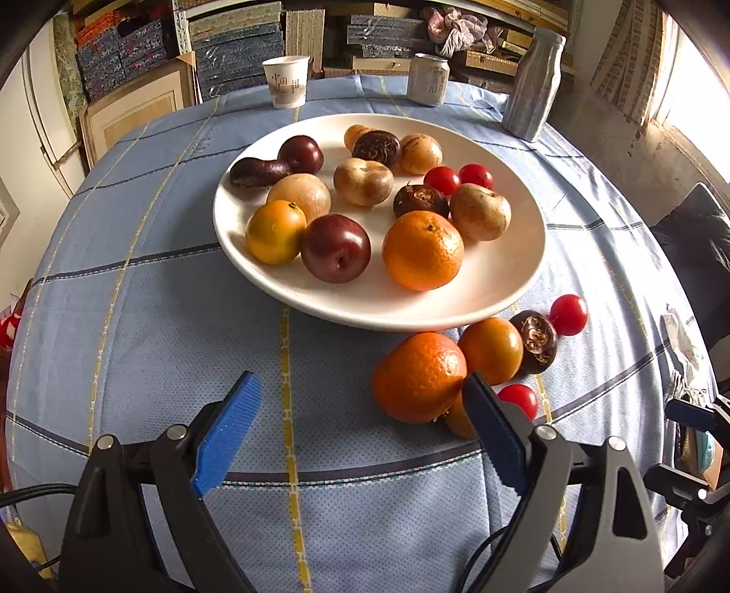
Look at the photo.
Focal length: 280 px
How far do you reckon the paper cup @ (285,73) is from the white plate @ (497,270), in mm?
388 mm.

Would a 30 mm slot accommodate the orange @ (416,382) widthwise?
Nope.

